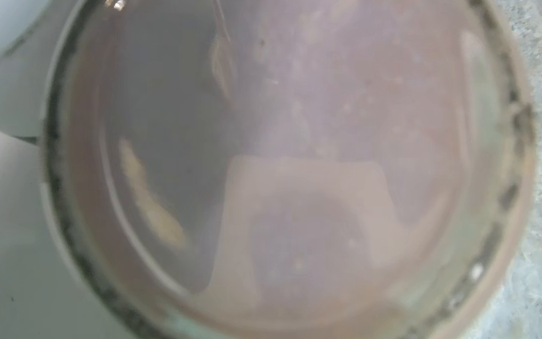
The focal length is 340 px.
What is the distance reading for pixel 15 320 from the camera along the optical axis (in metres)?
0.17

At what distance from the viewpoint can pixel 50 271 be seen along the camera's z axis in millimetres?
171

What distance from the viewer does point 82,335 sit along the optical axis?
0.17 meters

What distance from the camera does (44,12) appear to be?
0.234 ft

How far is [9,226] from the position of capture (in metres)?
0.17

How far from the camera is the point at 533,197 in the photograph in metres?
0.16

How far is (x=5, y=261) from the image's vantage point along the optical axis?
173mm

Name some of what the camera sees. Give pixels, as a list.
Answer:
- glass mug (283,128)

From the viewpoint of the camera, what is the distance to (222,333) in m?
0.05

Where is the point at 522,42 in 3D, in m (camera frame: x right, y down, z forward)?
(0.126, -0.059, 0.167)

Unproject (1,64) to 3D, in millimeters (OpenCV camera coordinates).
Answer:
(-59, -21, 72)
